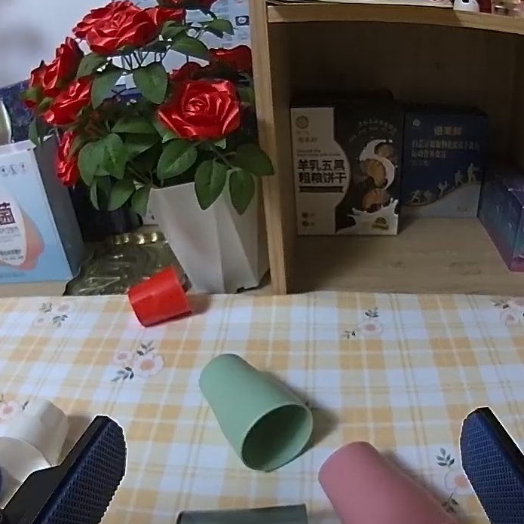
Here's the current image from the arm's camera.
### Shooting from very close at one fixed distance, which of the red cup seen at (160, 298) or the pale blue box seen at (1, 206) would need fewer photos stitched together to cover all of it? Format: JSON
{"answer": "the red cup"}

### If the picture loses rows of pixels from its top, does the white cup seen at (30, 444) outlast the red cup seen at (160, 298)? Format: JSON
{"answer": "yes"}

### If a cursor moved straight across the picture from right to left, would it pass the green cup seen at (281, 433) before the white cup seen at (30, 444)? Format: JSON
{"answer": "yes"}

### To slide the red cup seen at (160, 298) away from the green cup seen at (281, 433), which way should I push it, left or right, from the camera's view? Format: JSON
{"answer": "left"}

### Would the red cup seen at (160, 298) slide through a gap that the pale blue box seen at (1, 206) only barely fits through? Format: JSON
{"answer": "yes"}

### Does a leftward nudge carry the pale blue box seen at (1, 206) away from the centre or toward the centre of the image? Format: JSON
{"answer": "away from the centre"}

